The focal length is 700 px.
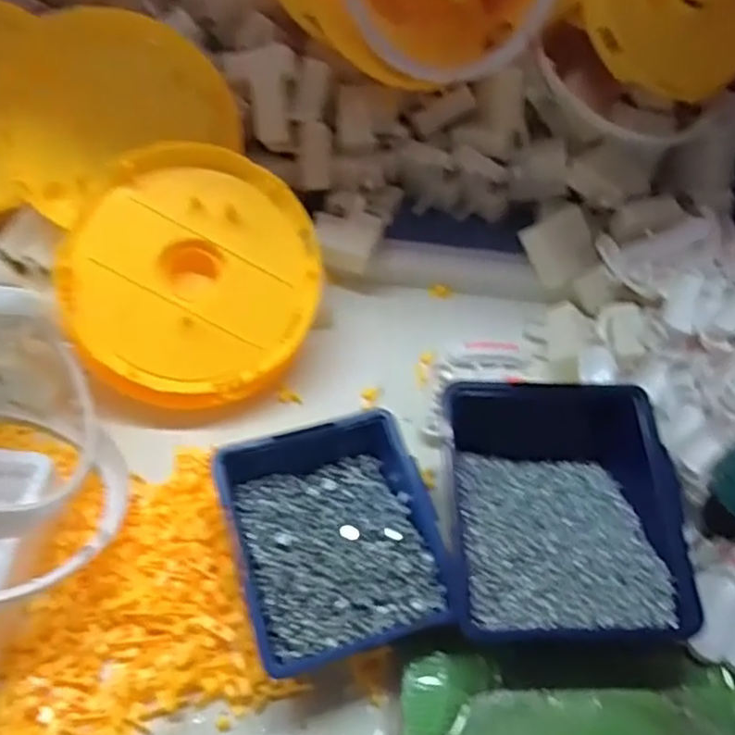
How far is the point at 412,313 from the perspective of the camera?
2.068 ft

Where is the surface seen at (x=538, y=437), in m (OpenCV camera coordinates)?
(0.140, 0.057, 0.570)

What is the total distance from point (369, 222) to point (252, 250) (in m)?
0.12

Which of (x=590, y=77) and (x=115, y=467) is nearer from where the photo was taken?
(x=115, y=467)

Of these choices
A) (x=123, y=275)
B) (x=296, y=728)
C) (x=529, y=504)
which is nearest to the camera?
(x=296, y=728)

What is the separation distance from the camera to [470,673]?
0.40 meters

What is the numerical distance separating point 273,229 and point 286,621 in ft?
0.96

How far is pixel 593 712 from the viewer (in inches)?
15.57

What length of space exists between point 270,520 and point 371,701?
121mm

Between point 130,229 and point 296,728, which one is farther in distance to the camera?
point 130,229

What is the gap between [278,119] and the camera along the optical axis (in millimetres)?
612

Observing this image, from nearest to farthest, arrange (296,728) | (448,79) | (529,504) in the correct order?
1. (296,728)
2. (529,504)
3. (448,79)

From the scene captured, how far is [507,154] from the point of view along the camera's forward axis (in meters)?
0.65

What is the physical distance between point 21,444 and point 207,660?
212 millimetres

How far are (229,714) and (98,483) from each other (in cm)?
17.4

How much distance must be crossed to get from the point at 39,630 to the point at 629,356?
443 millimetres

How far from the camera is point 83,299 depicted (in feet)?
1.65

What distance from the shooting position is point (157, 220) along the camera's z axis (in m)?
0.53

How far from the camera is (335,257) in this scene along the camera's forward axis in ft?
1.97

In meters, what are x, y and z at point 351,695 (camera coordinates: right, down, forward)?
(-0.010, 0.192, 0.405)

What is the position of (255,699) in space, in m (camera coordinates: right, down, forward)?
(-0.065, 0.190, 0.397)

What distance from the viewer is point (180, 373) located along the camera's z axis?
0.51 m

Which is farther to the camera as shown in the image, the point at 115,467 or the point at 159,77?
the point at 159,77
